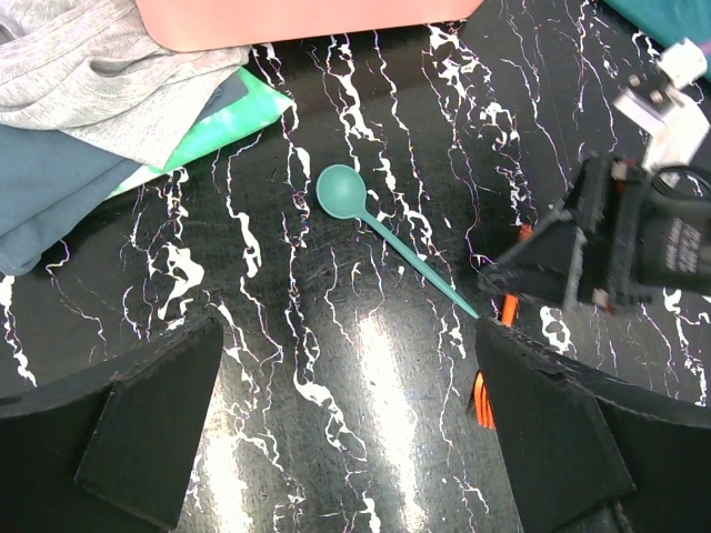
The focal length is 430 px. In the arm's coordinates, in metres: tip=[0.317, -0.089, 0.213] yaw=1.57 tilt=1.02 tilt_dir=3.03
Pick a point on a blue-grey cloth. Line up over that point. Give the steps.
Blue-grey cloth: at (56, 177)
Going straight down, the gripper lands at: (310, 329)
Offset right in the image ≈ -0.177 m
Offset up in the image ≈ 0.101 m
Image right, in the arm's axes = (cos(yaw), sin(yaw)) = (cos(1.57), sin(1.57)) = (0.001, 1.000)
Image up, in the arm's axes = (-sin(yaw), cos(yaw)) = (-1.000, 0.001)
Move = offset right × image right + offset up × image up = -0.177 × (0.001, 1.000) + 0.101 × (-1.000, 0.001) = (-0.101, -0.177) m
Goal = tip + move = (0.317, -0.089) + (-0.101, -0.177) = (0.216, -0.266) m
Length of the move = √((-0.101)² + (-0.177)²) = 0.204 m
Lined up before the move (within 0.02 m)? 0.204 ≥ 0.02, so no
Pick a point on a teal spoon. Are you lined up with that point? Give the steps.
Teal spoon: at (341, 193)
Going straight down, the gripper lands at: (310, 329)
Offset right in the image ≈ 0.022 m
Offset up in the image ≈ 0.110 m
Image right, in the arm's axes = (cos(yaw), sin(yaw)) = (cos(1.57), sin(1.57)) = (0.001, 1.000)
Image up, in the arm's axes = (-sin(yaw), cos(yaw)) = (-1.000, 0.001)
Move = offset right × image right + offset up × image up = 0.022 × (0.001, 1.000) + 0.110 × (-1.000, 0.001) = (-0.110, 0.022) m
Goal = tip + move = (0.317, -0.089) + (-0.110, 0.022) = (0.207, -0.067) m
Length of the move = √((-0.110)² + 0.022²) = 0.112 m
Lined up (within 0.02 m)? 0.112 ≥ 0.02, so no
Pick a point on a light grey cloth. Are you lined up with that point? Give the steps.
Light grey cloth: at (84, 72)
Going straight down, the gripper lands at: (310, 329)
Offset right in the image ≈ -0.149 m
Offset up in the image ≈ 0.157 m
Image right, in the arm's axes = (cos(yaw), sin(yaw)) = (cos(1.57), sin(1.57)) = (0.001, 1.000)
Image up, in the arm's axes = (-sin(yaw), cos(yaw)) = (-1.000, 0.001)
Move = offset right × image right + offset up × image up = -0.149 × (0.001, 1.000) + 0.157 × (-1.000, 0.001) = (-0.157, -0.149) m
Goal = tip + move = (0.317, -0.089) + (-0.157, -0.149) = (0.160, -0.238) m
Length of the move = √((-0.157)² + (-0.149)²) = 0.216 m
Lined up (within 0.02 m)? 0.216 ≥ 0.02, so no
